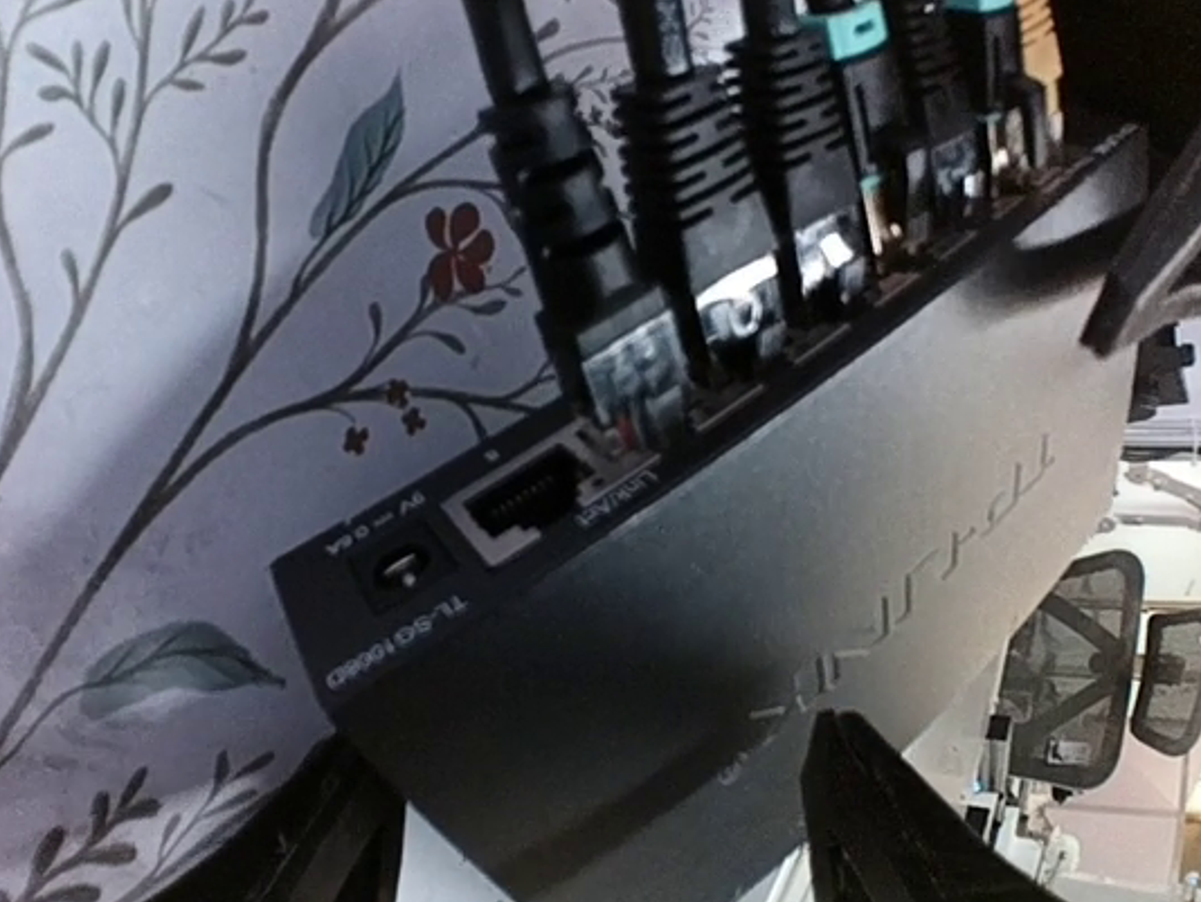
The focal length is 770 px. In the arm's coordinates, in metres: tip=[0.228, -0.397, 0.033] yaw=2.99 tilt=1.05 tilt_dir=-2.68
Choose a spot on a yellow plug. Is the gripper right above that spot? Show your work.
Yellow plug: pixel (1037, 14)
Where the gripper would land: (605, 751)
Offset right in the picture ≈ 0.049 m
Offset up in the picture ≈ 0.113 m
Picture right, in the arm's axes = (cos(yaw), sin(yaw)) = (cos(2.99), sin(2.99)) = (-0.989, 0.151)
Picture up, in the arm's axes = (-sin(yaw), cos(yaw)) = (-0.151, -0.989)
Move = offset right × picture right + offset up × picture up = 0.049 × (-0.989, 0.151) + 0.113 × (-0.151, -0.989) = (-0.066, -0.104) m
Target = tip + move = (0.228, -0.397) + (-0.066, -0.104) = (0.162, -0.501) m
Distance to move = √((-0.066)² + (-0.104)²) = 0.123 m
Lined up (within 0.02 m)? 0.123 ≥ 0.02, so no
